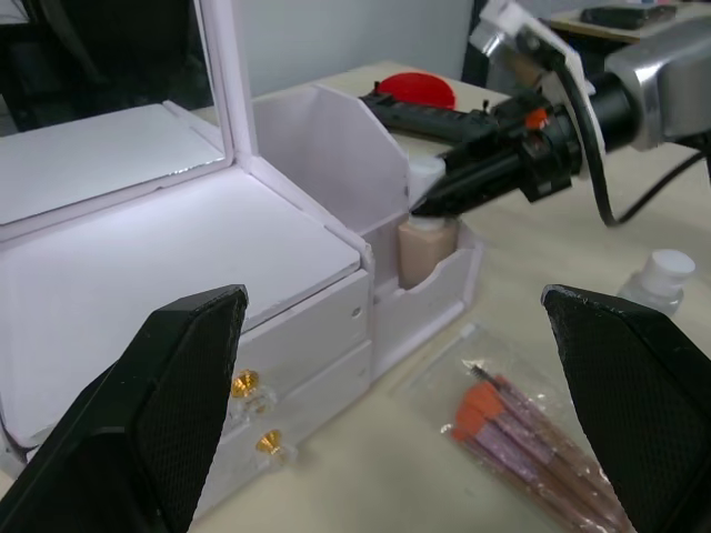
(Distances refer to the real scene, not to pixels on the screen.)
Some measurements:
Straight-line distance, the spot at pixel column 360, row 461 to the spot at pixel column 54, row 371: 168 millimeters.
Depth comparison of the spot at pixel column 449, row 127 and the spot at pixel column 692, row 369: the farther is the spot at pixel column 449, row 127.
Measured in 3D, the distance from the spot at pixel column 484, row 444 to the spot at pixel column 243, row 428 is 147 millimeters.
